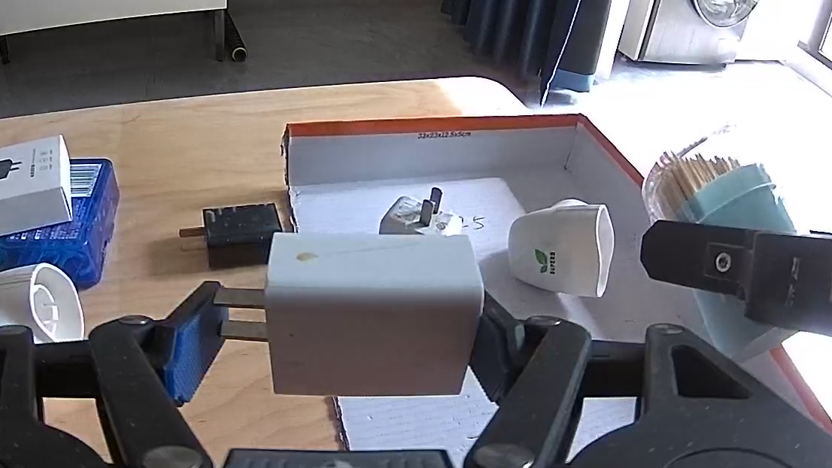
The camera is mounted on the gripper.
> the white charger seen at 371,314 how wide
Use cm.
4.5 cm.
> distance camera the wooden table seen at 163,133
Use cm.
41.0 cm.
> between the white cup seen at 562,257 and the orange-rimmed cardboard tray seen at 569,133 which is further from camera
The orange-rimmed cardboard tray.
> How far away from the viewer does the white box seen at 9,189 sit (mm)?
258 mm.
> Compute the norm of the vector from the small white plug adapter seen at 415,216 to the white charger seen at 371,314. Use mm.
180 mm.
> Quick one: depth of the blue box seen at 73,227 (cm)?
27.4 cm.
